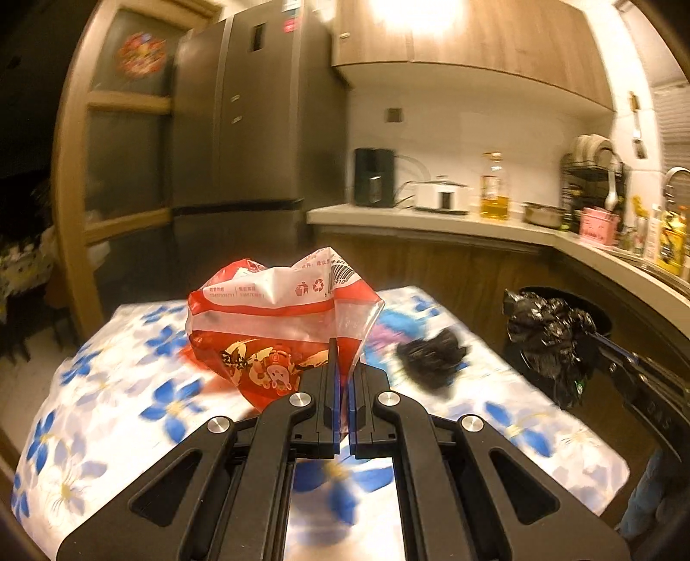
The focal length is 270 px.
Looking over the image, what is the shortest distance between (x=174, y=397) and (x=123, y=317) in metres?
0.347

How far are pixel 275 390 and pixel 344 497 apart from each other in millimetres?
134

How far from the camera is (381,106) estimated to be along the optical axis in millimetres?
1274

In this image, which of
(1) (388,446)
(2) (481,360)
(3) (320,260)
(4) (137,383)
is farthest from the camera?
(2) (481,360)

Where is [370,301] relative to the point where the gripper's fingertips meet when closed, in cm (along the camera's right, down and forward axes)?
(1.2, -2.6, -1.2)

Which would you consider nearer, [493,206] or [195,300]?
[195,300]

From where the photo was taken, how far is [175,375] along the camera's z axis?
296mm

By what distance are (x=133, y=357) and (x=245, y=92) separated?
3.207 feet

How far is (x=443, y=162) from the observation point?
1.283 m

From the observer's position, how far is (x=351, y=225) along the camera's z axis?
995 mm

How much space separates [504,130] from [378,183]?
0.838 meters

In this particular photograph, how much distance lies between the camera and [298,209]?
0.934 m

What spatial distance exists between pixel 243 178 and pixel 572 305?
1.098 m

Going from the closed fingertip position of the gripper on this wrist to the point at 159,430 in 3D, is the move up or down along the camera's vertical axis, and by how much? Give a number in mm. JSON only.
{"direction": "down", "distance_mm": 123}

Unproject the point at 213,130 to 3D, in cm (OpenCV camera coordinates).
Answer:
(-53.8, -62.7, 87.7)

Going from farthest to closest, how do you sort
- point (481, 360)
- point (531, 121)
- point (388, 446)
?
point (531, 121), point (481, 360), point (388, 446)

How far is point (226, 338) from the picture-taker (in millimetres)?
145

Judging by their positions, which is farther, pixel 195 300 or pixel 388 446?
pixel 195 300

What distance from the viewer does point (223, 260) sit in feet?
3.481

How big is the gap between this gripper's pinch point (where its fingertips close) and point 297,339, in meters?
0.024

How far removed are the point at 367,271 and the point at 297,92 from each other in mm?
732

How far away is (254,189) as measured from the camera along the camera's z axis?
91.2 cm

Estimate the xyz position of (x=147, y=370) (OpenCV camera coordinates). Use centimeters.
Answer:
(-28.1, 12.6, 29.1)

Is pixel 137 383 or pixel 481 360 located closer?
pixel 137 383

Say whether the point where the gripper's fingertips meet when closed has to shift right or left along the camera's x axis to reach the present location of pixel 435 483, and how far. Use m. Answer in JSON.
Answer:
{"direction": "right", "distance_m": 0.021}

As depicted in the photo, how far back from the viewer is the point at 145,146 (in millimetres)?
922

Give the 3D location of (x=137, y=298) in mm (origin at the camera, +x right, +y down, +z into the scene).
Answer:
(-1029, 82, 1043)
